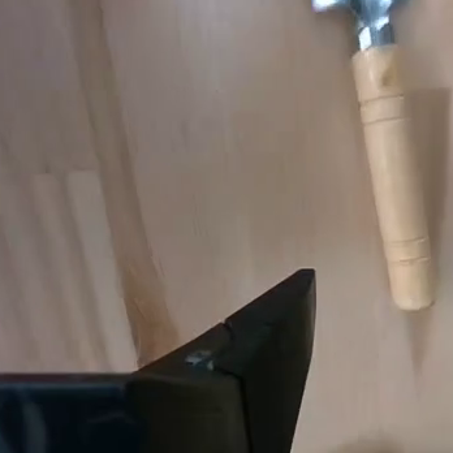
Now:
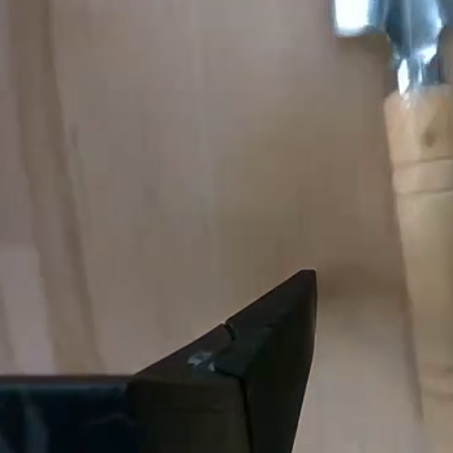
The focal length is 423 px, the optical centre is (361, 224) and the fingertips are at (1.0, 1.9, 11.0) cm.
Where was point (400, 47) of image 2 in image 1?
[362, 17]
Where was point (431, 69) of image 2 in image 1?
[385, 34]
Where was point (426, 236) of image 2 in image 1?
[387, 152]
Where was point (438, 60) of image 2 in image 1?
[389, 27]
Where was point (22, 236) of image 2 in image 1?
[86, 161]
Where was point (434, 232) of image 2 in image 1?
[392, 148]
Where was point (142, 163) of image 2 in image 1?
[175, 106]
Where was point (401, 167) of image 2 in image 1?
[366, 103]
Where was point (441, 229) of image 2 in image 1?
[397, 146]
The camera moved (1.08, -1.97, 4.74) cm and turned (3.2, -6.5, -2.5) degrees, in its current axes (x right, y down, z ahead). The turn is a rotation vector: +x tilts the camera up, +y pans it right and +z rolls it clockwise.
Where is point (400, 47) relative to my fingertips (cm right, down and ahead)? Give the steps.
Match in image 1: (362, 17)
Lens distortion: small
With the camera's turn undone = (362, 17) rotated by (-3.2, 6.5, 2.5) degrees = (418, 45)
Parallax in x = 418 - 400 = 18 px
Pixels from centre = 418 - 361 = 57 px
Depth = (focal length × move right - pixels from centre × move ahead) / parallax = (423 × 1.08 - 57 × 4.74) / 18 = (456.84 - 270.18) / 18 = 186.66 / 18 = 10.4 cm
Right of the camera = (x - centre x) × depth / focal length = (400 - 361) × 10.4 / 423 = 1.0 cm
Down from the camera = (y - centre y) × depth / focal length = (47 - 224) × 10.4 / 423 = -4.4 cm
From the fingertips = (right, down, depth) - fingertips = (1.0, -4.4, 10.4) - (1.0, 1.9, 11.0) = (0.0, -6.3, -0.6) cm
Between the fingers? no
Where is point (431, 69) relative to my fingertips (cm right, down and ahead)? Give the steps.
Match in image 1: (385, 34)
Lens distortion: small
With the camera's turn undone = (385, 34) rotated by (-3.2, 6.5, 2.5) degrees = (440, 62)
Parallax in x = 440 - 431 = 9 px, too small to triangulate
Depth ≈ 10.7 cm
Right of the camera = (x - centre x) × depth / focal length = (431 - 361) × 10.7 / 423 = 1.8 cm
Down from the camera = (y - centre y) × depth / focal length = (69 - 224) × 10.7 / 423 = -3.9 cm
From the fingertips = (right, down, depth) - fingertips = (1.8, -3.9, 10.7) - (1.0, 1.9, 11.0) = (0.8, -5.8, -0.3) cm
Between the fingers? no
